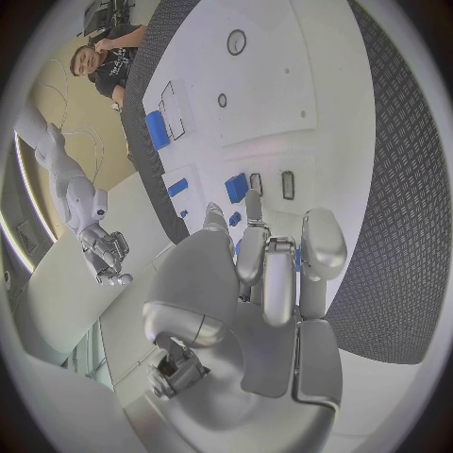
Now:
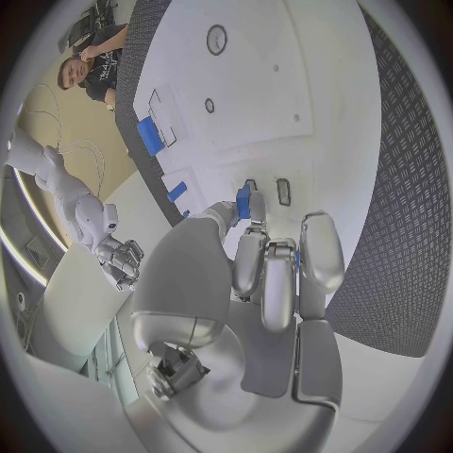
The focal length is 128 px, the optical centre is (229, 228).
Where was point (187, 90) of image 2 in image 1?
[201, 85]
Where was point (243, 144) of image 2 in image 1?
[251, 139]
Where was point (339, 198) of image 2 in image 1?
[340, 191]
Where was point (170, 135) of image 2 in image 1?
[178, 128]
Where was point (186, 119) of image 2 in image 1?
[196, 114]
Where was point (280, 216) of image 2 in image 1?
[283, 211]
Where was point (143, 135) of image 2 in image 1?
[151, 127]
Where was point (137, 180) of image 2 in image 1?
[134, 181]
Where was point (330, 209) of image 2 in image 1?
[331, 205]
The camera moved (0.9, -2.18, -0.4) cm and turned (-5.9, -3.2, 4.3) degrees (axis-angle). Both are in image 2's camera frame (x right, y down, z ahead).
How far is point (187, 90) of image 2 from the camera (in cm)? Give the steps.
Same point in image 1: (201, 85)
Lens distortion: too large to triangulate
Depth by eye ≈ 10.7 cm
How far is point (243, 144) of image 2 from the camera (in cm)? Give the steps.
Same point in image 1: (251, 139)
Lens distortion: too large to triangulate
Depth by eye ≈ 11.1 cm
